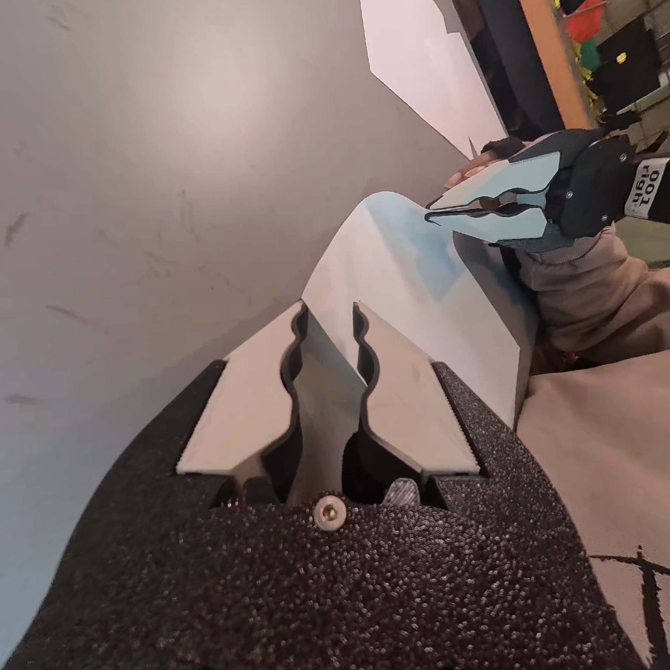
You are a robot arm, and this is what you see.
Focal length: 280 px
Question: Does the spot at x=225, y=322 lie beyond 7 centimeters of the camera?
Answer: Yep

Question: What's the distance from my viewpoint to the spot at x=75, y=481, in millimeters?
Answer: In camera coordinates, the spot at x=75, y=481 has a depth of 93 millimeters.

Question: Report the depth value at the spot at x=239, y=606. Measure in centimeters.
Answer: The spot at x=239, y=606 appears at a camera distance of 4.1 centimeters.

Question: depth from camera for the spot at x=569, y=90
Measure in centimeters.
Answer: The distance between the lens and the spot at x=569, y=90 is 49.8 centimeters.

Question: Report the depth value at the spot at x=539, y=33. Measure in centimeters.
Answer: The depth of the spot at x=539, y=33 is 47.8 centimeters.

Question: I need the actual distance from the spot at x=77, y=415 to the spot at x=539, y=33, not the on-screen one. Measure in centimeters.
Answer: distance from the spot at x=77, y=415 to the spot at x=539, y=33 is roughly 79.2 centimeters

